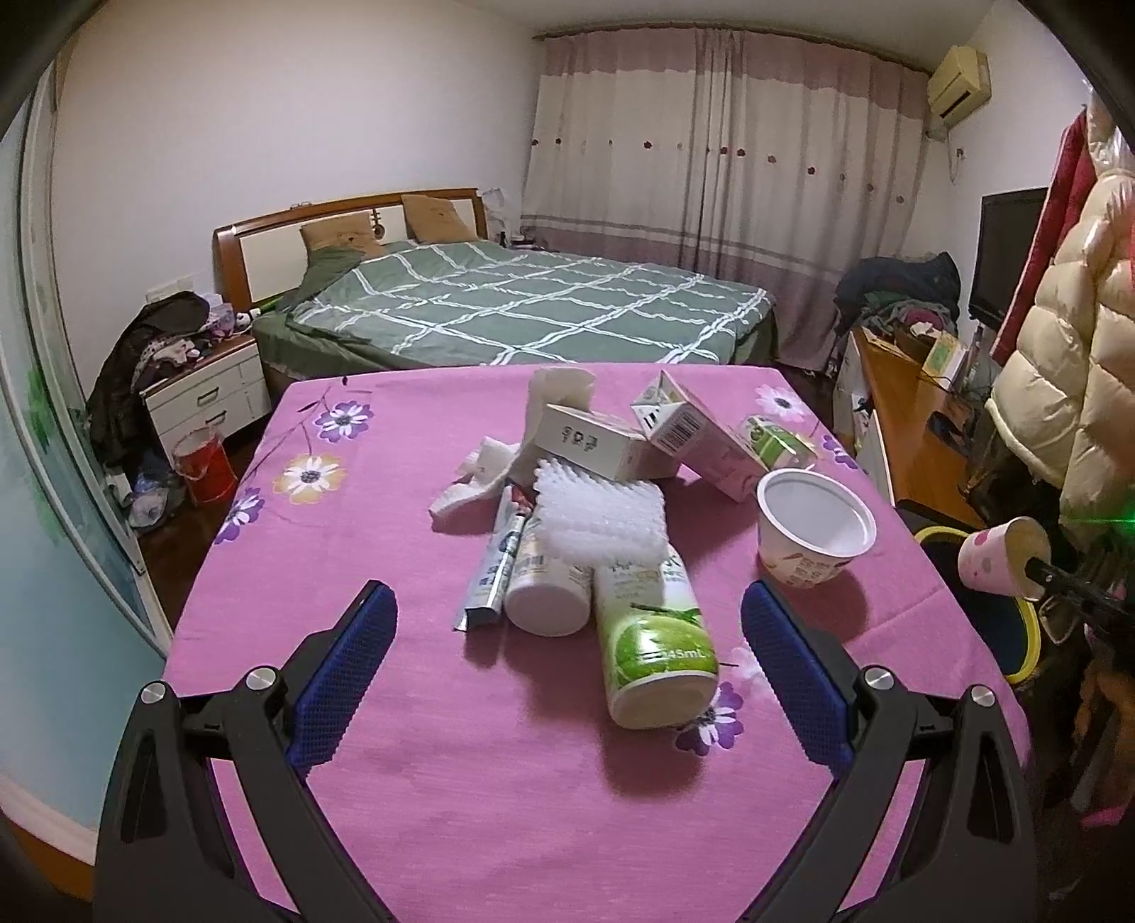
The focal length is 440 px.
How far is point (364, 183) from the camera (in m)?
1.973
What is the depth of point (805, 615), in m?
0.249
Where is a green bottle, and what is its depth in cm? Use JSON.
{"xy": [653, 639], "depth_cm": 18.0}
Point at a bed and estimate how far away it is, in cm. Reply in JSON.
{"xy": [511, 312], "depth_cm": 138.6}
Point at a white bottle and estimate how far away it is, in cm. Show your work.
Position in the image: (546, 589)
Endpoints: (513, 566), (591, 588)
Apparent size = sqrt((591 - 513)^2 + (588 - 566)^2) = 81 px
Real size ≈ 4.3 cm
Depth = focal length * real size / apparent size = 440 * 4.3 / 81 = 23.4 cm
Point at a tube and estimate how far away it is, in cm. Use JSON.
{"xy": [496, 560], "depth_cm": 25.0}
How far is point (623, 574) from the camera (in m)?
0.218
